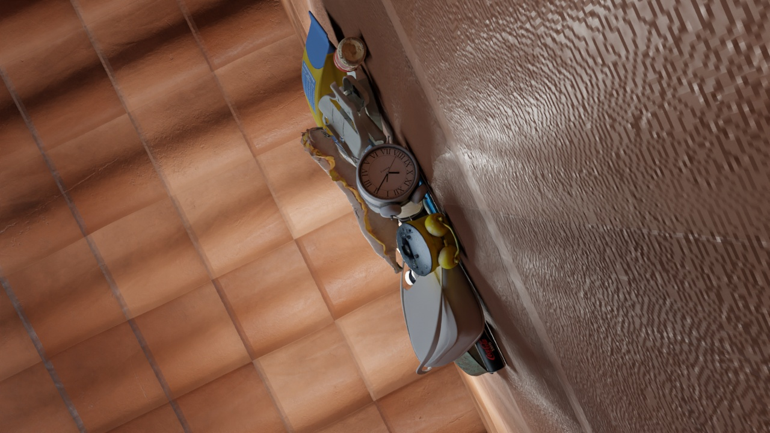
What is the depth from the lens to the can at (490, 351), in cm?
89.6
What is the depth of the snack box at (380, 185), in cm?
125.3
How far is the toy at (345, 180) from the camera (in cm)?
95.3
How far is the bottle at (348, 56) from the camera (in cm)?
79.7
